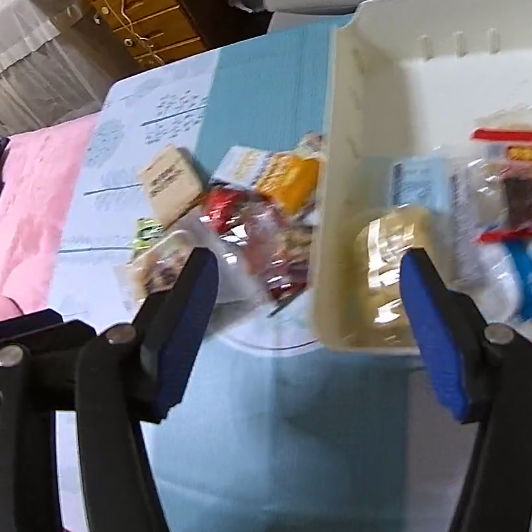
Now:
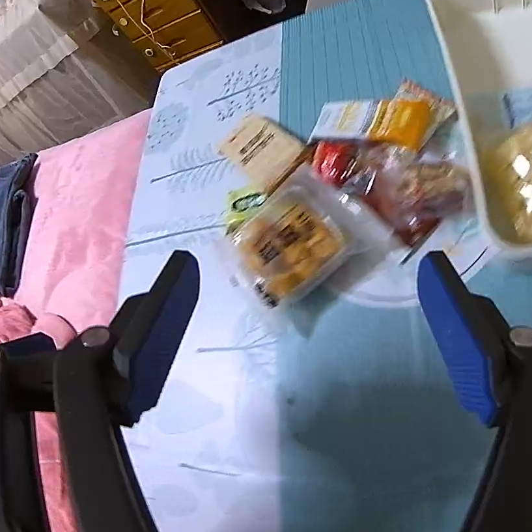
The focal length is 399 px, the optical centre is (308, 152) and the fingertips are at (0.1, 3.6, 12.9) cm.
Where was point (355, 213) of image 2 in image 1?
[231, 264]
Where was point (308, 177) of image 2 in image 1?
[198, 221]
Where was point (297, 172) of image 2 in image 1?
[190, 214]
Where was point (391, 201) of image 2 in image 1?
[262, 259]
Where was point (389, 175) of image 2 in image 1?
[261, 234]
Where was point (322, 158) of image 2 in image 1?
[212, 204]
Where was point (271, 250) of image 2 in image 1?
[153, 286]
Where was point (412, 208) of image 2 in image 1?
[278, 270]
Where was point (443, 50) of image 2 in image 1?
[330, 113]
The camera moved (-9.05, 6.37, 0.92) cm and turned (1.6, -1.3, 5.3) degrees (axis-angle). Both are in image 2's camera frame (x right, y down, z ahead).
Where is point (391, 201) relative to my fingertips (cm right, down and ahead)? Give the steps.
Match in image 1: (262, 259)
Lens distortion: small
With the camera's turn undone = (262, 259) rotated by (-1.6, 1.3, -5.3) degrees = (281, 274)
Parallax in x = 281 - 391 = -110 px
Pixels from centre = 281 - 308 = -27 px
Depth = (focal length * move right - pixels from centre * move ahead) / parallax = (399 * (-9.05) - (-27) * 0.92) / (-110) = (-3610.95 - (-24.84)) / (-110) = -3586.11 / (-110) = 32.6 cm
Right of the camera ~ 6.9 cm
Down from the camera ~ 4.1 cm
Offset = (right, down, depth) - fingertips = (6.9, 4.1, 32.6) - (0.1, 3.6, 12.9) = (6.8, 0.5, 19.7) cm
Between the fingers? no
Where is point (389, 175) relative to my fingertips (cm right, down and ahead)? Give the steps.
Match in image 1: (261, 234)
Lens distortion: small
With the camera's turn undone = (261, 234) rotated by (-1.6, 1.3, -5.3) degrees = (278, 249)
Parallax in x = 278 - 389 = -111 px
Pixels from centre = 278 - 308 = -30 px
Depth = (focal length * move right - pixels from centre * move ahead) / parallax = (399 * (-9.05) - (-30) * 0.92) / (-111) = (-3610.95 - (-27.6)) / (-111) = -3583.35 / (-111) = 32.3 cm
Right of the camera = (x - centre x) * depth / focal length = (389 - 308) * 32.3 / 399 = 6.6 cm
Down from the camera = (y - centre y) * depth / focal length = (175 - 152) * 32.3 / 399 = 1.9 cm
Offset = (right, down, depth) - fingertips = (6.6, 1.9, 32.3) - (0.1, 3.6, 12.9) = (6.5, -1.7, 19.4) cm
Between the fingers? no
